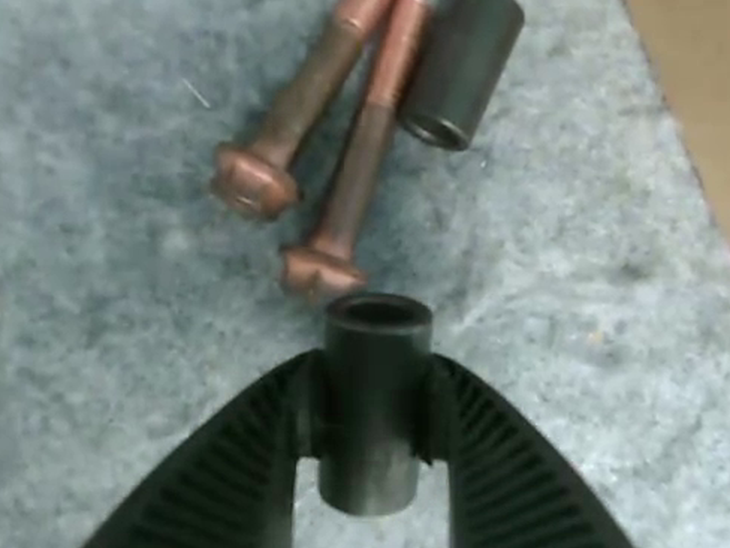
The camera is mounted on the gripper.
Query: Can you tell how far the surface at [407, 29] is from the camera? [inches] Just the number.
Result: 6.0
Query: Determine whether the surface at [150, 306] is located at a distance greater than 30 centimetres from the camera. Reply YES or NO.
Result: NO.
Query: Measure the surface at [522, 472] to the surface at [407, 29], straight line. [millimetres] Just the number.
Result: 102
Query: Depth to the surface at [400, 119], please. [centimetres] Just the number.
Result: 15.2
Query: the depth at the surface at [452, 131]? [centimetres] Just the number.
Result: 14.7
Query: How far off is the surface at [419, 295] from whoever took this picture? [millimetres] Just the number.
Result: 157
